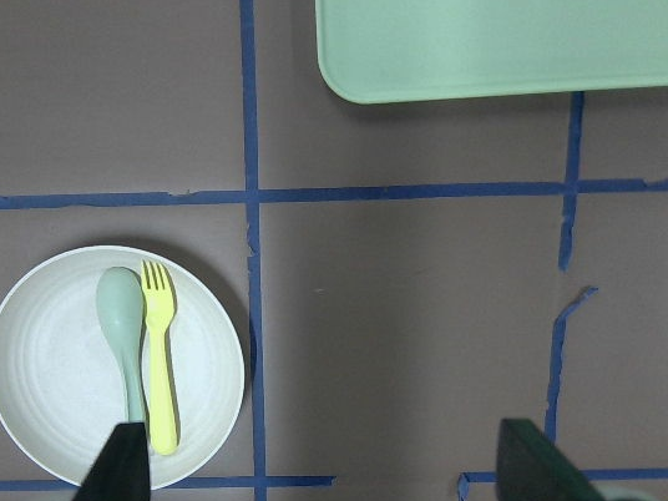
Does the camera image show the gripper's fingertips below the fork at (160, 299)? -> yes
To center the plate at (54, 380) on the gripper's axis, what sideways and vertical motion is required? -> 0.201 m to the left, then 0.095 m down
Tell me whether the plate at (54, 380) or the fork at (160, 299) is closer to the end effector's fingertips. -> the fork
